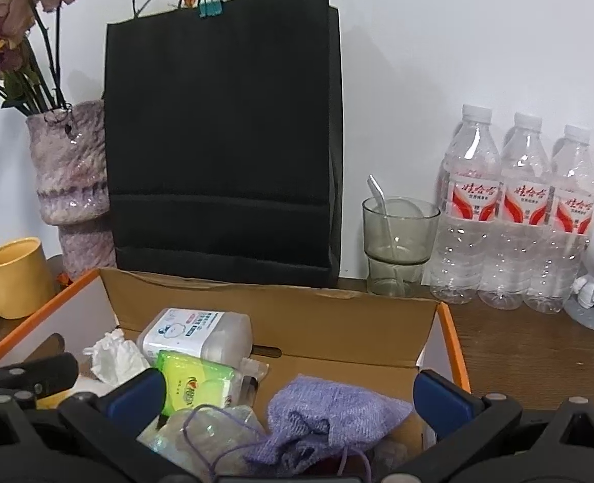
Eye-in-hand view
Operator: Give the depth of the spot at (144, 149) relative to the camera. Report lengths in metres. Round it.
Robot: about 0.37 m
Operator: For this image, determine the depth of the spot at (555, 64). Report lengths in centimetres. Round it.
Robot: about 33 cm
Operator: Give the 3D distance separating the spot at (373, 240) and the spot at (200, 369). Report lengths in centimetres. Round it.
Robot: about 23 cm
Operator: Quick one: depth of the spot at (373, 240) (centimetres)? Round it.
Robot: about 40 cm
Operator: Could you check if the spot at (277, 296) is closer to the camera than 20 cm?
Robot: no
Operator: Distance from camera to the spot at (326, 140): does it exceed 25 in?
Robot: no
